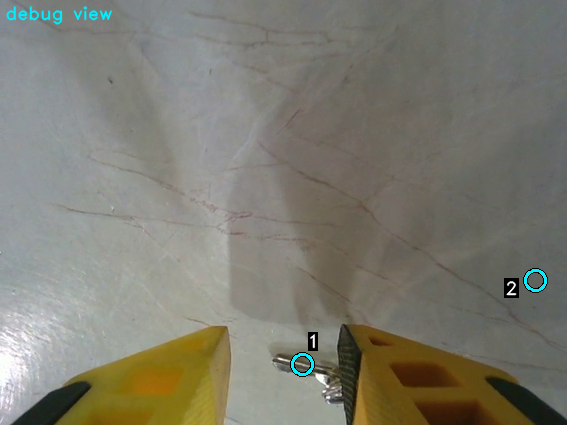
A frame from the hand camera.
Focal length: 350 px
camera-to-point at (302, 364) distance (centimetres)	10
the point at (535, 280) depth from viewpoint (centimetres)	8
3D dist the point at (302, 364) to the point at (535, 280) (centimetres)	6
